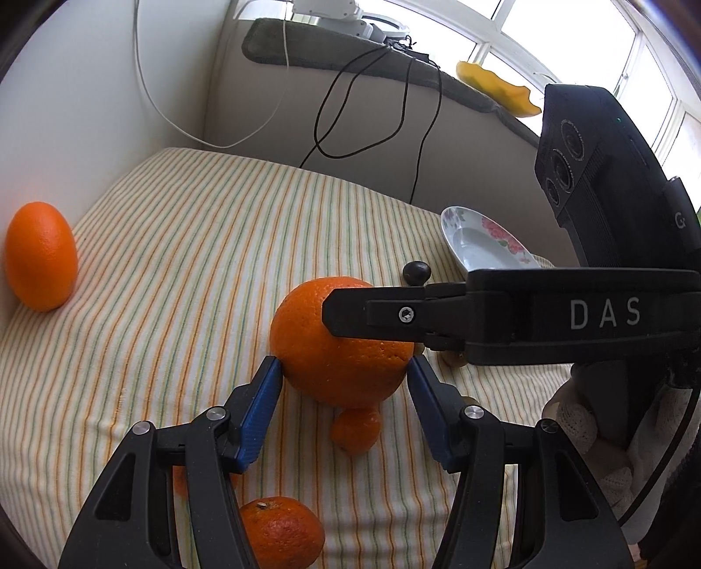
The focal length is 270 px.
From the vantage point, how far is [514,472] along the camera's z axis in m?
0.14

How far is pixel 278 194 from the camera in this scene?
0.25 meters

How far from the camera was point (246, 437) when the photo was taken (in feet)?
0.23

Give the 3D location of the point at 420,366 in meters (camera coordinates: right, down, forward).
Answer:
(0.031, 0.031, 0.106)

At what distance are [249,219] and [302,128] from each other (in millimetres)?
254

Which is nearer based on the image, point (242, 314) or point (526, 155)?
point (242, 314)

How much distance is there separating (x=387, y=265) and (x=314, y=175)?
0.15m

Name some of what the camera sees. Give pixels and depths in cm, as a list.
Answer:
- striped cloth (184, 245): 17.7 cm

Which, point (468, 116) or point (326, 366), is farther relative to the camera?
point (468, 116)

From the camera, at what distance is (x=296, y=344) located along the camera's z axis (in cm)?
11.4

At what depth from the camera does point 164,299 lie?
0.476ft

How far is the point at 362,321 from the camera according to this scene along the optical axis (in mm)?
92

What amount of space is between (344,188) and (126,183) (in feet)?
0.82

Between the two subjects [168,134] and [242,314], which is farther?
[168,134]

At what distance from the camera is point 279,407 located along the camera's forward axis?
130 mm

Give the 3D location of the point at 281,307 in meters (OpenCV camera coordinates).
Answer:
(-0.031, 0.008, 0.128)

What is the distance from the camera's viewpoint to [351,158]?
0.42m

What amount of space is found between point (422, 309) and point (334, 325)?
0.04 m
